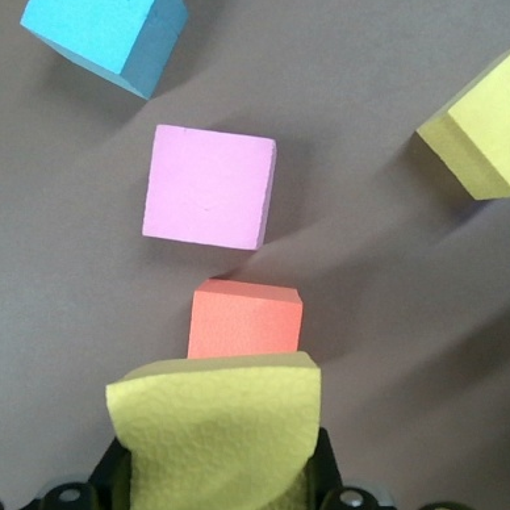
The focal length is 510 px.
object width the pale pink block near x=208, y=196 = 6.5 cm
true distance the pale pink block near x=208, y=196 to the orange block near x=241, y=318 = 6.8 cm
